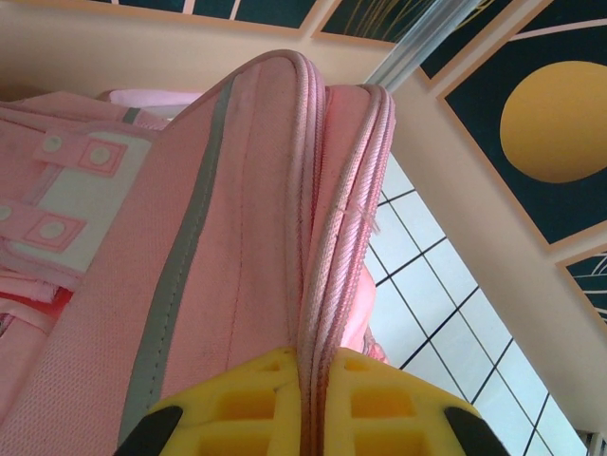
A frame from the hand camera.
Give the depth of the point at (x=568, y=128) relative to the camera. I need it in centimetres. Somewhere near 56.0 centimeters.
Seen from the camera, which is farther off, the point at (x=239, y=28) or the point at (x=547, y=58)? The farther one is the point at (x=547, y=58).
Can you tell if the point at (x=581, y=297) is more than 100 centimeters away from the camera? No
